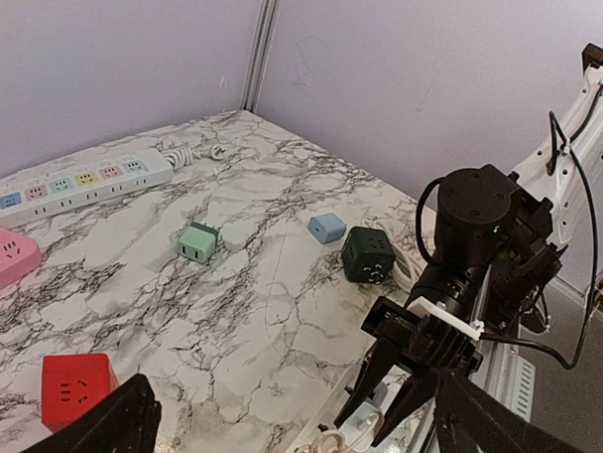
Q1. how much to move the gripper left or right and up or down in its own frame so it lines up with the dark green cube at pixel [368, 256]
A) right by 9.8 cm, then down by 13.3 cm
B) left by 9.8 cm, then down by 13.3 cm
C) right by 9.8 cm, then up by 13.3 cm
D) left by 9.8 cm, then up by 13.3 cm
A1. A

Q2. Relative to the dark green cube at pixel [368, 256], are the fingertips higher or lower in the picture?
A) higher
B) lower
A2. B

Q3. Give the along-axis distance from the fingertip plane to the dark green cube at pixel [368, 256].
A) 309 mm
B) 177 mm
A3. A

